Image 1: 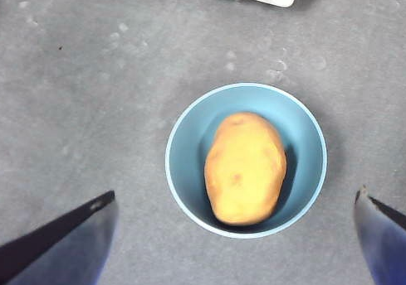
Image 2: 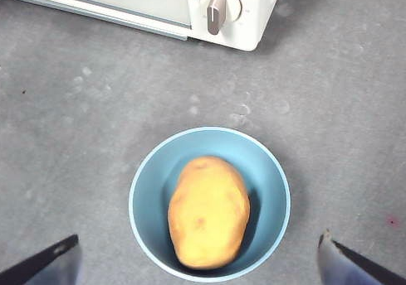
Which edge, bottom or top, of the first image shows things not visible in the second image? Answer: bottom
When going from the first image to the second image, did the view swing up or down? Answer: up
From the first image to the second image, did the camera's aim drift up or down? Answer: up
